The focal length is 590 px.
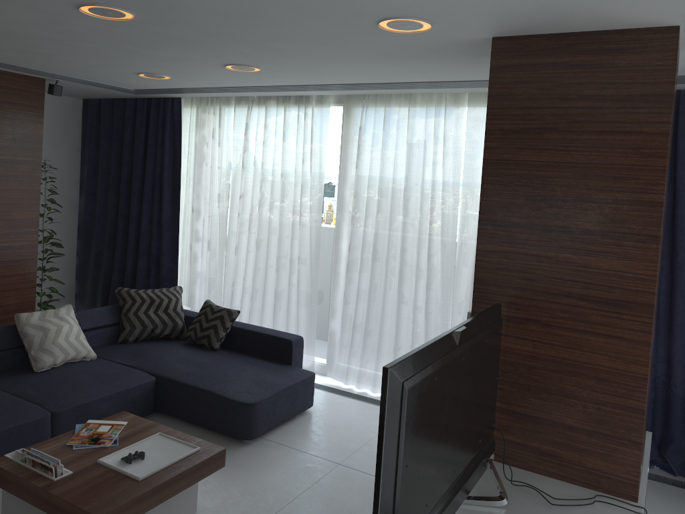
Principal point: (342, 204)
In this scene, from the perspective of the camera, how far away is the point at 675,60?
248 centimetres

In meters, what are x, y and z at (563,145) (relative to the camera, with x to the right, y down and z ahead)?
(1.01, -0.27, 2.70)

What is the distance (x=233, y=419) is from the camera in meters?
3.98

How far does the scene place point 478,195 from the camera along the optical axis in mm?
4655

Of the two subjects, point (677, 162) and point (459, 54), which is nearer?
point (459, 54)

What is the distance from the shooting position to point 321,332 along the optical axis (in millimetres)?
5514

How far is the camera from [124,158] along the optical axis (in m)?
6.50

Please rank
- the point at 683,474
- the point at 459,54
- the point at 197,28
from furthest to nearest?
the point at 683,474, the point at 459,54, the point at 197,28

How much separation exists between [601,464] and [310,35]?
8.08 feet

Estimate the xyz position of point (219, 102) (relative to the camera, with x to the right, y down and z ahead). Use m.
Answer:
(-1.25, -1.03, 5.96)

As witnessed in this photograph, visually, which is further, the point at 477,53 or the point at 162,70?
the point at 162,70

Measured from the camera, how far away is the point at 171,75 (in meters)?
4.72

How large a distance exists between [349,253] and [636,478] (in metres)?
2.93

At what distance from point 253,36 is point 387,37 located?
732 millimetres

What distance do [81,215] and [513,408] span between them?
5.68 m

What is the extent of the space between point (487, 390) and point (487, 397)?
4cm

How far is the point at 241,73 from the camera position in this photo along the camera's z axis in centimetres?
441

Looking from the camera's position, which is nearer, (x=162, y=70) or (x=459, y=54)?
(x=459, y=54)

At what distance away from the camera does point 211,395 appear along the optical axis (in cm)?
408

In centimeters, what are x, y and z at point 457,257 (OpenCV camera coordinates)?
(92, 42, 469)

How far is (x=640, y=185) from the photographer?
100 inches

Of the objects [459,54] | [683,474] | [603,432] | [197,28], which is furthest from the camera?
[683,474]

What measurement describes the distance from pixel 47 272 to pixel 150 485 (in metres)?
4.65
